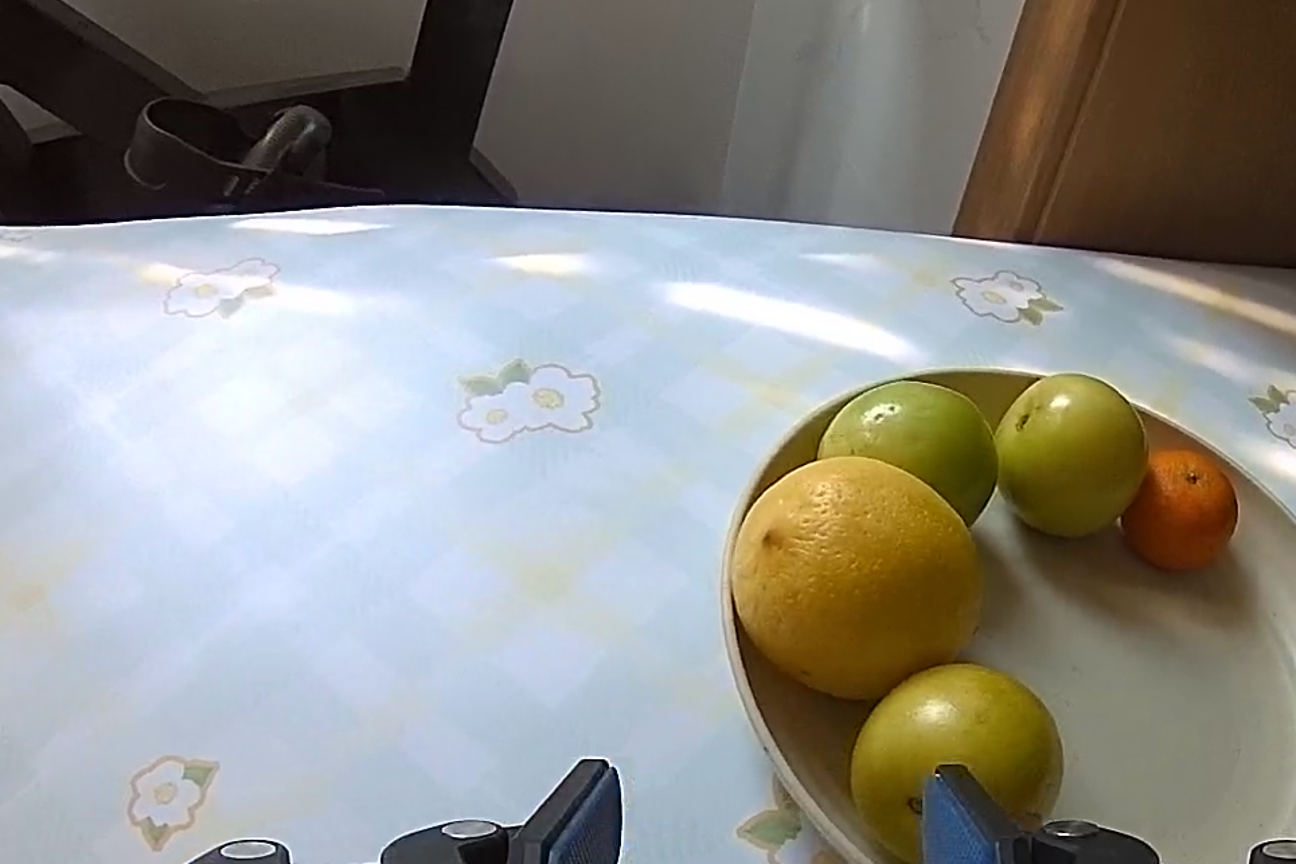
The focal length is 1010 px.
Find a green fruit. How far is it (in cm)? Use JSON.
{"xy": [922, 429], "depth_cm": 26.2}
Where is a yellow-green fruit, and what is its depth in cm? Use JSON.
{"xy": [855, 567], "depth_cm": 21.7}
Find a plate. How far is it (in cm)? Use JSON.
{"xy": [1222, 702], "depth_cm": 27.4}
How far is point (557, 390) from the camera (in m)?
0.317
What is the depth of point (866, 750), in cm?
21.2
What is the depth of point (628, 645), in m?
0.259
